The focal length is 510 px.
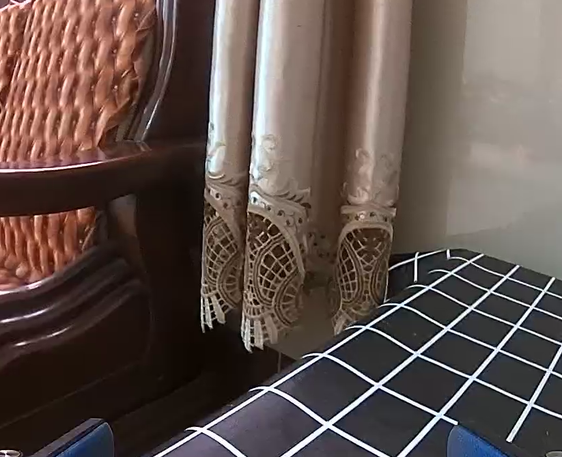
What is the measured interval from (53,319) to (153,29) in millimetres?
382

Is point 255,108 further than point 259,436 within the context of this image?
Yes

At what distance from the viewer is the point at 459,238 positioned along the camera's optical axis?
1.835 feet

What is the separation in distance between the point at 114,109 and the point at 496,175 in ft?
1.531

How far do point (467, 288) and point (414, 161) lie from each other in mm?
218

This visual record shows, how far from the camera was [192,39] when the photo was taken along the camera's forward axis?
0.604 m

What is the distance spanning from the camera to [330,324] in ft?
1.990

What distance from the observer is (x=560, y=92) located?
45.7 centimetres

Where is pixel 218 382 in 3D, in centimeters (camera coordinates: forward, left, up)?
(72.2, 9.2, -22.5)

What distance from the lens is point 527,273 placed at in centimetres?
45.3

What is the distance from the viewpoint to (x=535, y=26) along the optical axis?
0.460m

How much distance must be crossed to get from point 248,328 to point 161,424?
0.237 metres

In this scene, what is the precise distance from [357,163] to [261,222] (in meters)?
0.120

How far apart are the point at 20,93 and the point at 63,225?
355mm

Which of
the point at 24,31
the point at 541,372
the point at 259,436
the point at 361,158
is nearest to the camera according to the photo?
the point at 259,436

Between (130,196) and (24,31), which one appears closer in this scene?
(130,196)

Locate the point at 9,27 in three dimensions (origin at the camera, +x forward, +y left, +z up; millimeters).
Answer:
(936, 580, 455)

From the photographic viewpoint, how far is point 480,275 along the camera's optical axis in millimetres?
438

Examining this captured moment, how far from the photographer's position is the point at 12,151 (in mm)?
819

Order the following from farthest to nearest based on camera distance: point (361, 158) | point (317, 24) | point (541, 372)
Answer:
point (361, 158)
point (317, 24)
point (541, 372)

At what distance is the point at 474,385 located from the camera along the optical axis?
269 millimetres

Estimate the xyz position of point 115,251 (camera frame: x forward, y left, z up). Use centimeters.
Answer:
(62.7, 21.1, -2.6)

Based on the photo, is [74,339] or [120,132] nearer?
[74,339]
